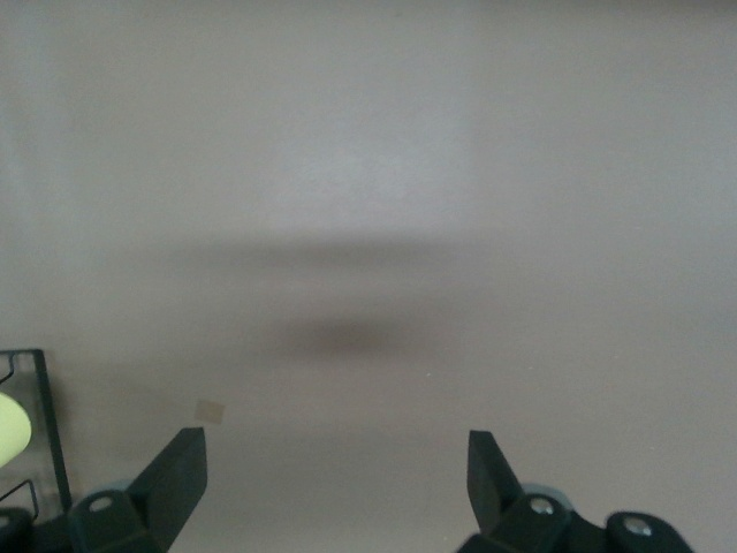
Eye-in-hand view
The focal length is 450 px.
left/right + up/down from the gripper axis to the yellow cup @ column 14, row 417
30.2 centimeters left and 8.9 centimeters down
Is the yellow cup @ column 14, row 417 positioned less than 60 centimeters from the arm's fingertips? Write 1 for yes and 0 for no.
1
